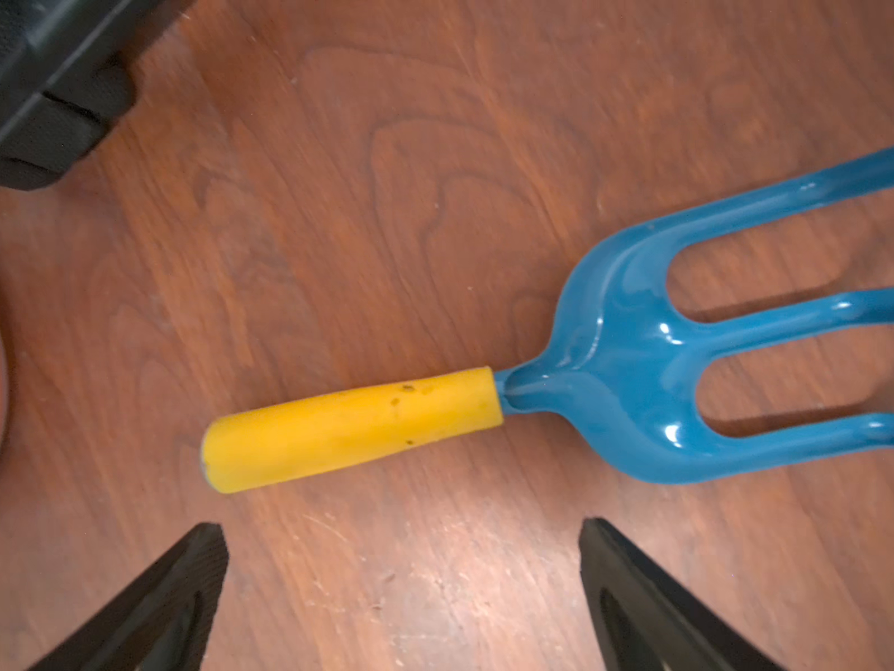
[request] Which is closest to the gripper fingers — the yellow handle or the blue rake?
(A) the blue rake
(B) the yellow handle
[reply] B
